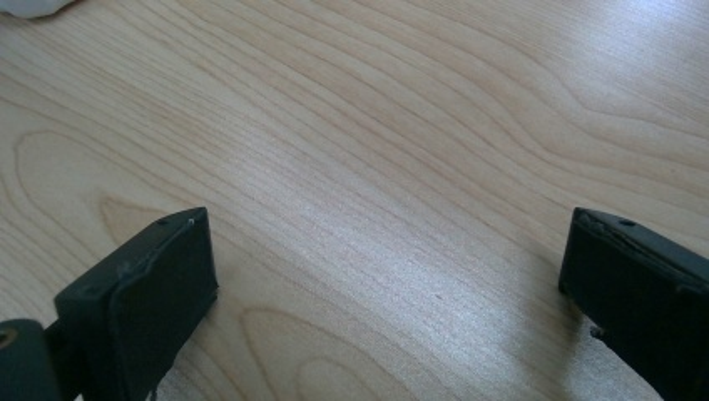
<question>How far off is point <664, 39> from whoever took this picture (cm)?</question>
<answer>13.9 centimetres</answer>
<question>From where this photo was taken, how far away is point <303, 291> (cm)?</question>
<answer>9.7 centimetres</answer>
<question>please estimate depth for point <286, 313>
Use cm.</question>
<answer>9.4 centimetres</answer>
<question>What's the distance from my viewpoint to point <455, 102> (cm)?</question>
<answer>12.5 centimetres</answer>
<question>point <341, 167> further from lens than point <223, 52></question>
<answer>no</answer>
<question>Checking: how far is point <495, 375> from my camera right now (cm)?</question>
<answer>8.8 centimetres</answer>
